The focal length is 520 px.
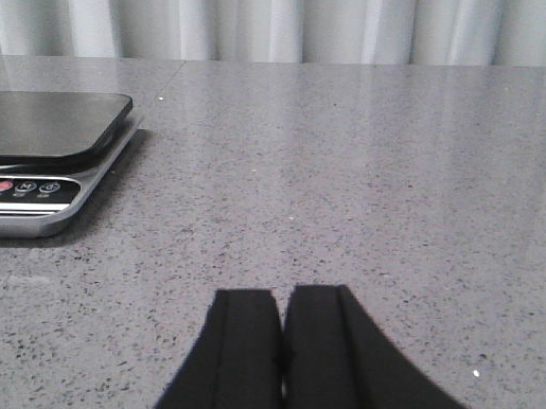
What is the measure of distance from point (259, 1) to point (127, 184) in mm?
454

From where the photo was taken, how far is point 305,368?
0.271ft

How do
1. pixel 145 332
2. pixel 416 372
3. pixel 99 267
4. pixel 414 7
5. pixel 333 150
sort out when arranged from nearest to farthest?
pixel 416 372, pixel 145 332, pixel 99 267, pixel 333 150, pixel 414 7

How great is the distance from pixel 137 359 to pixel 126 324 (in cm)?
2.4

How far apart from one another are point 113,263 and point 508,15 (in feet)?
2.238

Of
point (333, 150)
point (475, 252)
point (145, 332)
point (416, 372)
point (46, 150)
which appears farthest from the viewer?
point (333, 150)

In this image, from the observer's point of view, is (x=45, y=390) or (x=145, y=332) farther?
(x=145, y=332)

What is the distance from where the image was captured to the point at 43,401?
8.23 inches

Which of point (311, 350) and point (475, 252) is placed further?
point (475, 252)

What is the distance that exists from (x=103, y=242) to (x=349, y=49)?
0.557m

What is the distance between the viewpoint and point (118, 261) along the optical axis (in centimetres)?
29.4

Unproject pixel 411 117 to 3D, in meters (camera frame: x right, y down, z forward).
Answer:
(0.141, -0.089, 0.530)

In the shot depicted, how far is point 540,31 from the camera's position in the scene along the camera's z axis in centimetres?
73.7

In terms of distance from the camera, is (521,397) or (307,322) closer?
(307,322)

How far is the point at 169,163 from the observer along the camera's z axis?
41.4 centimetres

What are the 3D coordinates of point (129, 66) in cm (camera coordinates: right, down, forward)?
(-19.3, -18.7, 69.9)

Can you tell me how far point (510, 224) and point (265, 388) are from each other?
304mm

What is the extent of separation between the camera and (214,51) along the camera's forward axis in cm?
76.1

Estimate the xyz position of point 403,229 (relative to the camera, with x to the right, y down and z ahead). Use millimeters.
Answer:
(82, 16, 330)

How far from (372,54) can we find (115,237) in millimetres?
554

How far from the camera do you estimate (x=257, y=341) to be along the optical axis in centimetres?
8.7

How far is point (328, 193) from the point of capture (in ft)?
1.221

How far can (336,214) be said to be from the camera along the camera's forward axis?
346 millimetres
